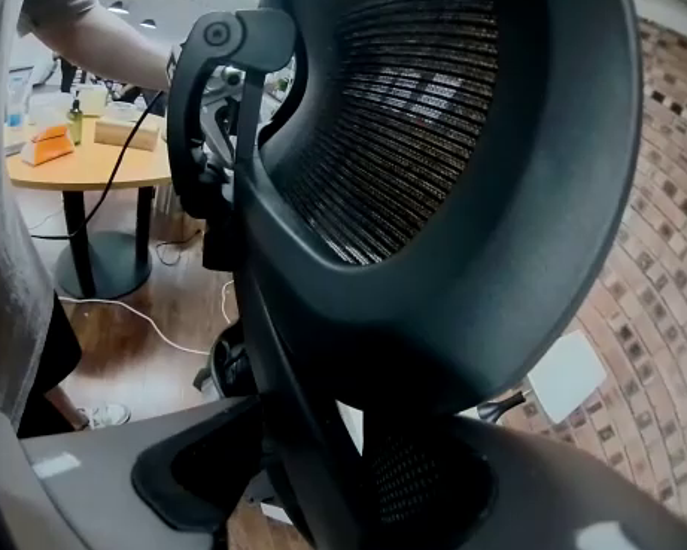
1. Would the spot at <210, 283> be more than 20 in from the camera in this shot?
Yep
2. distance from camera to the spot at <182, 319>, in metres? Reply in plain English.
Along the camera's viewing axis, the spot at <182, 319> is 0.970 m out.
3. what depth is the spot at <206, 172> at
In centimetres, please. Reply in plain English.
The estimated depth of the spot at <206, 172> from the camera is 27.1 cm.
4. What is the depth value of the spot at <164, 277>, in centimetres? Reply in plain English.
The estimated depth of the spot at <164, 277> from the camera is 105.9 cm.
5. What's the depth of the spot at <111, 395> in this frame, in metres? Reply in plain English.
The camera is separated from the spot at <111, 395> by 0.537 m.
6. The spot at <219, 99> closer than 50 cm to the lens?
Yep
